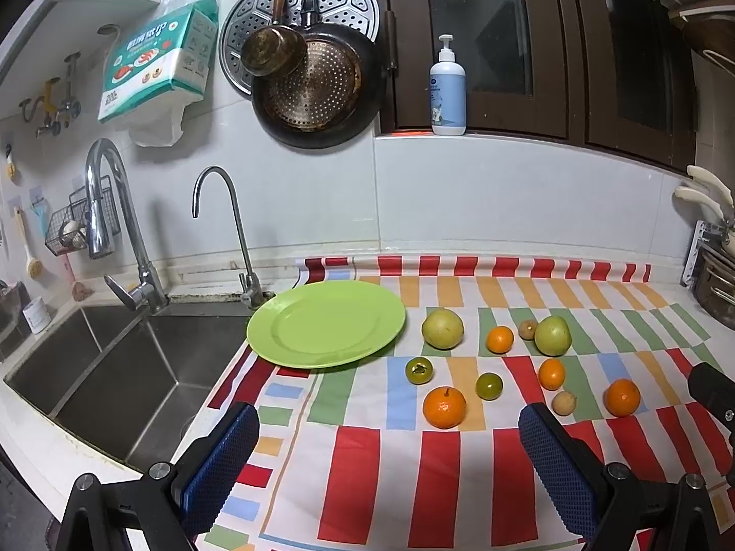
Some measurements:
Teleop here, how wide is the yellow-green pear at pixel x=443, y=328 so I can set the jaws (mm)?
52 millimeters
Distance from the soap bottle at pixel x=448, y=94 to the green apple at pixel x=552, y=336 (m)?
0.402 meters
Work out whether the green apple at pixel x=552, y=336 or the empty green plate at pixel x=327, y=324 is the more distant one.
the empty green plate
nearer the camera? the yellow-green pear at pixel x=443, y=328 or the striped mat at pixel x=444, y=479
the striped mat
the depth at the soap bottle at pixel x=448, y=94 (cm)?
41.5 centimeters
